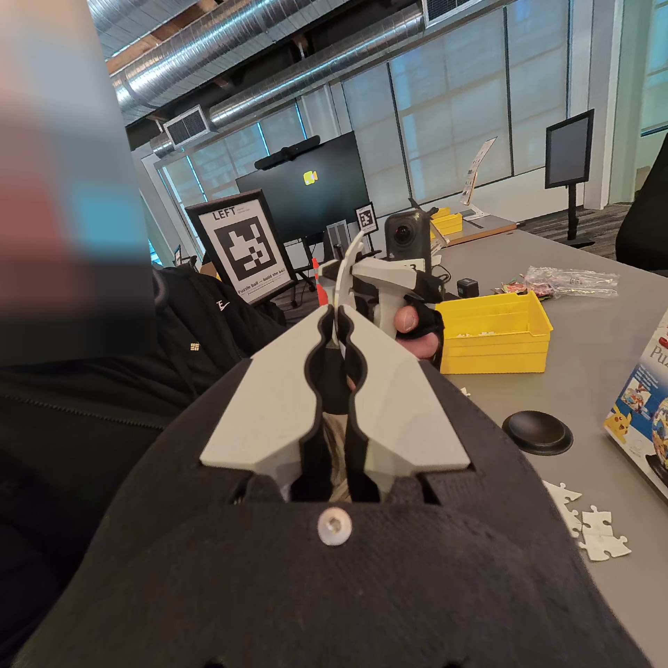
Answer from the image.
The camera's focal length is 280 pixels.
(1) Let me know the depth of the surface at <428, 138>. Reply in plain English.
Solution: The camera is 441.2 cm from the surface at <428, 138>.
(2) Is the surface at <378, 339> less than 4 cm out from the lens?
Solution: no
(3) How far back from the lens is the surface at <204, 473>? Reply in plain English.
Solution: Its depth is about 6.2 cm.
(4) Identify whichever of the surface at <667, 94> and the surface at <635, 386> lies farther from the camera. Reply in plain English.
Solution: Farther: the surface at <667, 94>
